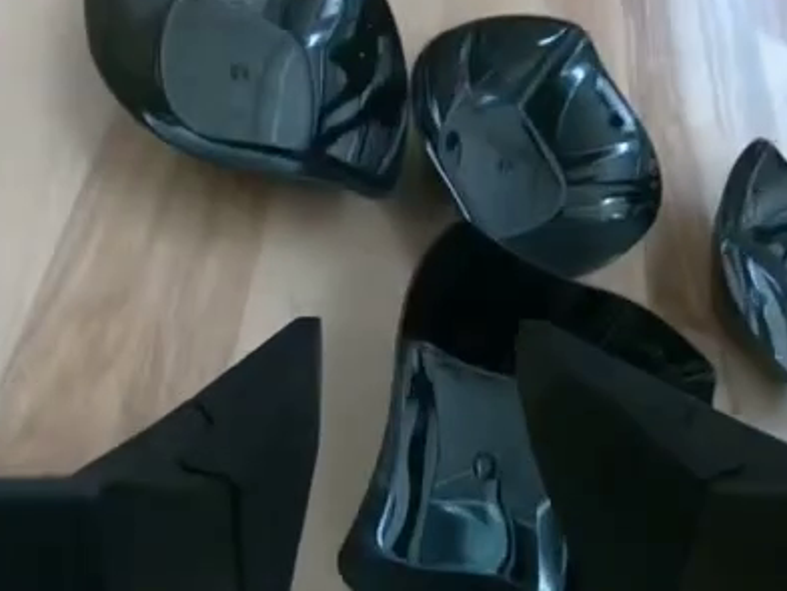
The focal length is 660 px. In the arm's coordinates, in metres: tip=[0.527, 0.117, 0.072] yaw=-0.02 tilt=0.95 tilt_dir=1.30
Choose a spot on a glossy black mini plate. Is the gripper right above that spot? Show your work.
Glossy black mini plate: at (539, 143)
Going straight down, the gripper lands at: (318, 434)
Offset right in the picture ≈ 0.058 m
Offset up in the picture ≈ 0.085 m
Picture right, in the arm's axes = (cos(yaw), sin(yaw)) = (cos(-0.02), sin(-0.02)) = (1.000, -0.020)
Picture up, in the arm's axes = (-sin(yaw), cos(yaw)) = (0.020, 1.000)
Move = offset right · picture right + offset up · picture up = 0.058 · (1.000, -0.020) + 0.085 · (0.020, 1.000) = (0.060, 0.084) m
Target = tip + move = (0.527, 0.117) + (0.060, 0.084) = (0.587, 0.201) m
Length of the move = √(0.060² + 0.084²) = 0.103 m
Lined up (within 0.02 m)? 0.103 ≥ 0.02, so no
